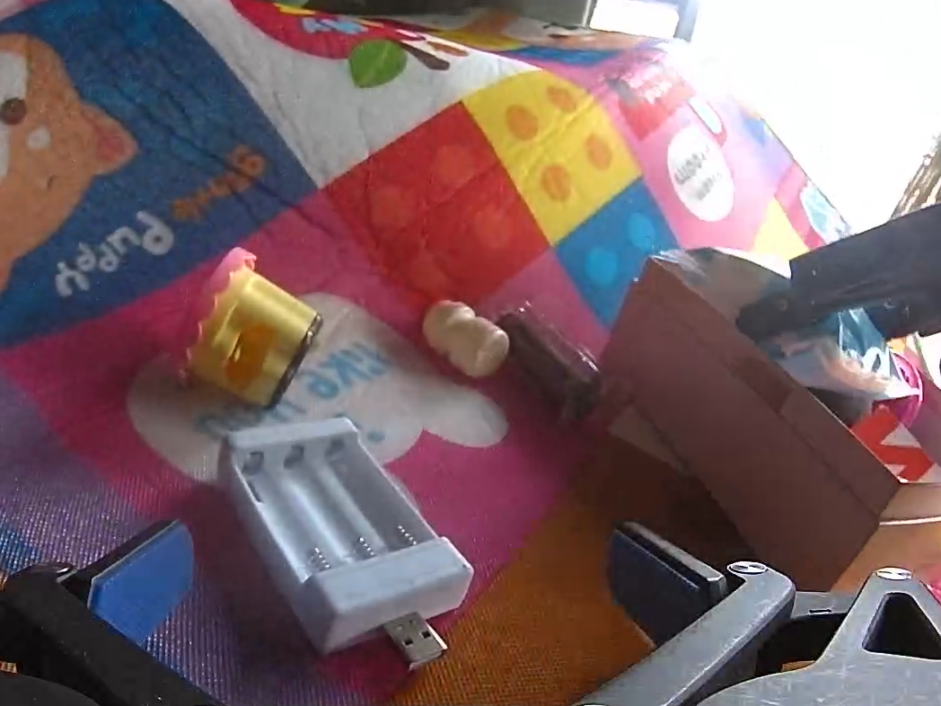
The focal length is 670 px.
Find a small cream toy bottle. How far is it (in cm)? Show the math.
Pixel: (468, 337)
Opposite edges: (426, 312), (501, 364)
Size in pixels = √((501 - 426)² + (364 - 312)²) = 91 px
Physical size ≈ 4.4 cm
Distance from the camera = focal length × physical size / size in pixels = 670 × 4.4 / 91 = 32.4 cm
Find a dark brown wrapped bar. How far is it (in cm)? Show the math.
Pixel: (552, 364)
Opposite edges: (528, 381), (568, 341)
Size in pixels = √((568 - 528)² + (381 - 341)²) = 57 px
Physical size ≈ 2.8 cm
Distance from the camera = focal length × physical size / size in pixels = 670 × 2.8 / 57 = 32.9 cm
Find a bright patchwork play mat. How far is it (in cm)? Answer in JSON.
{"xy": [108, 347], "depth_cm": 26.2}
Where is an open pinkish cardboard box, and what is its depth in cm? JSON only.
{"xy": [754, 419], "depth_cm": 25.5}
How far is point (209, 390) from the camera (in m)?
0.255
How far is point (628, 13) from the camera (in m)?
2.635
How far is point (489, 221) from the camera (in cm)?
36.9
